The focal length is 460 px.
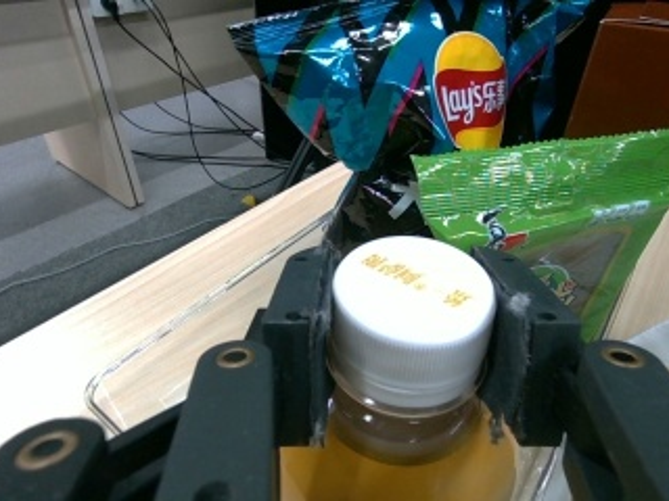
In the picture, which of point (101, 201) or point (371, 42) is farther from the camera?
point (101, 201)

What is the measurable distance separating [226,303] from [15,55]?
4.008ft

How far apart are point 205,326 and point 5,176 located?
1872 mm

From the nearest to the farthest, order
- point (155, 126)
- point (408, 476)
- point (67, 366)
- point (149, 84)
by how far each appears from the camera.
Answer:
point (408, 476)
point (67, 366)
point (149, 84)
point (155, 126)

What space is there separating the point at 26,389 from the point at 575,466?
0.30m

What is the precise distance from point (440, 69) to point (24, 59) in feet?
4.46

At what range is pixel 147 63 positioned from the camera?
1.40 metres

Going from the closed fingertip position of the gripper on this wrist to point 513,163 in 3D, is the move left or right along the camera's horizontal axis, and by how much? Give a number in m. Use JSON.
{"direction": "right", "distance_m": 0.046}

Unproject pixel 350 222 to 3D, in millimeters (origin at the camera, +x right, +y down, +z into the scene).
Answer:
(8, -13, 209)

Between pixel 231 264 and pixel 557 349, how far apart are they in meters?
0.31

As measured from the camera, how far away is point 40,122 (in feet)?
4.17

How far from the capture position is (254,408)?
5.9 centimetres

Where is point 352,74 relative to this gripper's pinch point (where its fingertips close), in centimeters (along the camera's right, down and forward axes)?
(-1.0, -7.4, 5.7)

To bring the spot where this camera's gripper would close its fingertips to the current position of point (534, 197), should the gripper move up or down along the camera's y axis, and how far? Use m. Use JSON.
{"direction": "up", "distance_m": 0.027}

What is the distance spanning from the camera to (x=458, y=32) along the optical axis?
18.7cm

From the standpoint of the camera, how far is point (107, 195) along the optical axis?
5.453ft

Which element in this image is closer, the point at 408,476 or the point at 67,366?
the point at 408,476

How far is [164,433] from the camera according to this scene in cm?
6.9

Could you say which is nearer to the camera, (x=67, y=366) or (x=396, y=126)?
(x=396, y=126)

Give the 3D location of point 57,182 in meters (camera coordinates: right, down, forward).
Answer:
(-1.014, -0.250, 1.727)

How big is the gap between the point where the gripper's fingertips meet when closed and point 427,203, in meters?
0.05

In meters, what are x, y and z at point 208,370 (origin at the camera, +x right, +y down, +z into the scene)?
(-0.018, 0.017, 0.067)

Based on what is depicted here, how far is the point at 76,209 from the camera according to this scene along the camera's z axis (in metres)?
1.59

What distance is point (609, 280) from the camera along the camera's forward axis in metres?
0.20

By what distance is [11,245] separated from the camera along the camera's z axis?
4.697 ft

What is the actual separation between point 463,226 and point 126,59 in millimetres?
1461

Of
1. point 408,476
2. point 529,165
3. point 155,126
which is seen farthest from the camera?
point 155,126
